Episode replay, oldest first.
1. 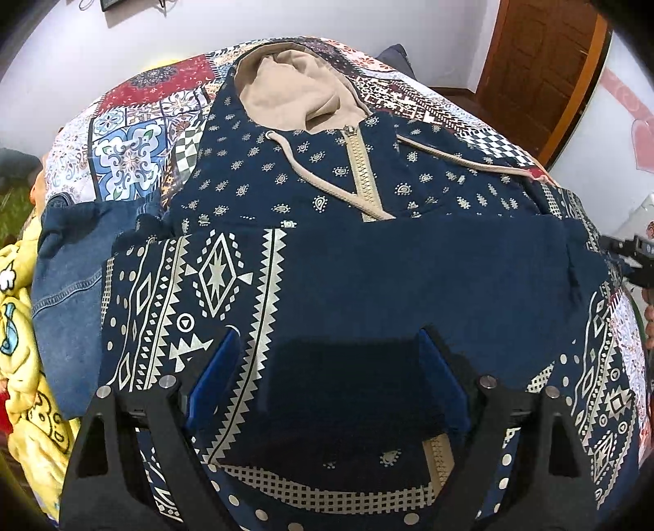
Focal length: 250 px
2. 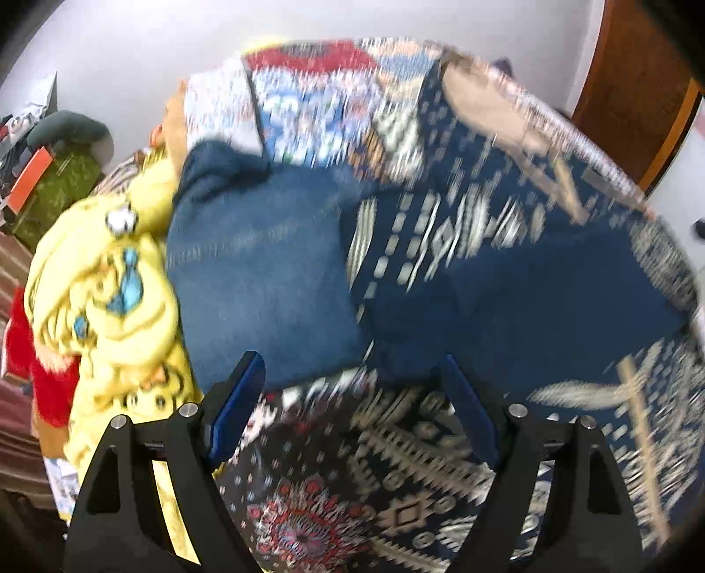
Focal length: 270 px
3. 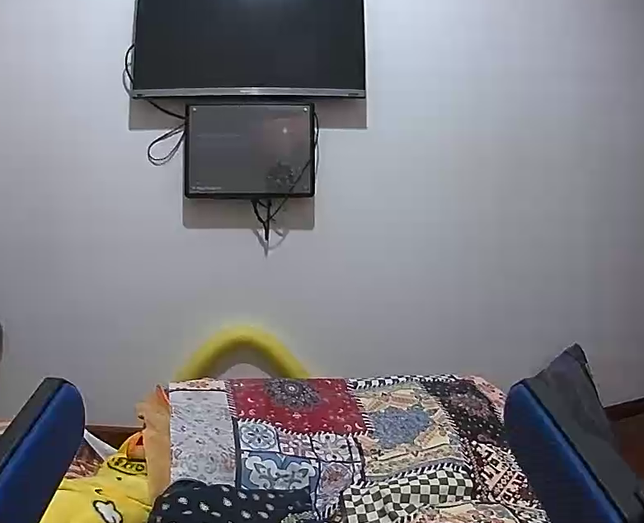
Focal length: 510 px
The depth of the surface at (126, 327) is 154.6 cm.
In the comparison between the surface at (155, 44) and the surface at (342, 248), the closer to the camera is the surface at (155, 44).
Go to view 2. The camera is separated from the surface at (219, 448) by 6.0 cm.
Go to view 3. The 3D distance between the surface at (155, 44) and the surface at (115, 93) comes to 20.9 cm.
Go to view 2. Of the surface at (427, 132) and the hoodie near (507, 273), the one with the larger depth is the surface at (427, 132).
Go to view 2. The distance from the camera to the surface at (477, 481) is 12.2 cm.
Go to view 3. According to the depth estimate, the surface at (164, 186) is 150.9 cm from the camera.
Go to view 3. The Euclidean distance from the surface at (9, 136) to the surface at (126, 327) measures 75.2 cm.
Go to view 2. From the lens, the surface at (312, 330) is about 20.6 cm away.
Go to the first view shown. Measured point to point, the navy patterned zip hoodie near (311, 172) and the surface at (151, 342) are 15.5 cm apart.
